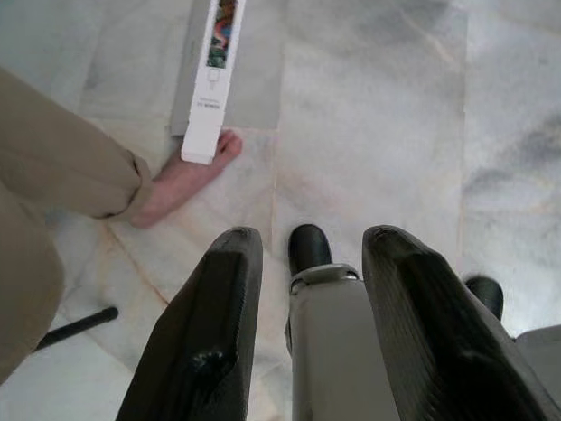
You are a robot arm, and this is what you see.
estimated depth of the long white box @ column 212, row 78 (inches):
25.1
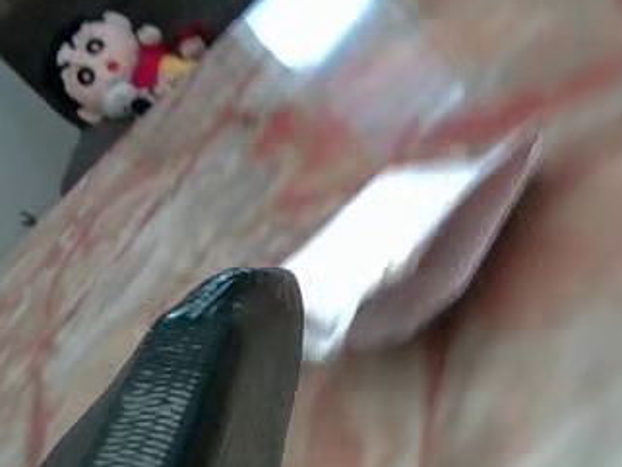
estimated depth of the paper @ column 421, row 245 (inches):
9.1
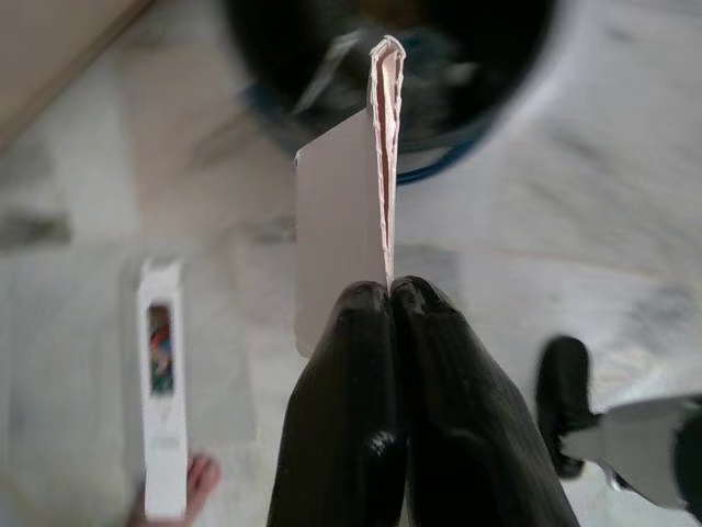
estimated depth of the surface at column 674, row 429 (inches):
13.9
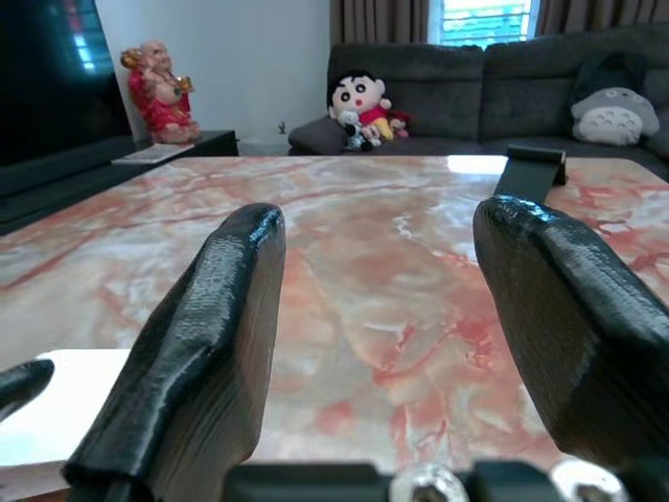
estimated depth of the surface at column 507, row 270 (inches):
3.3
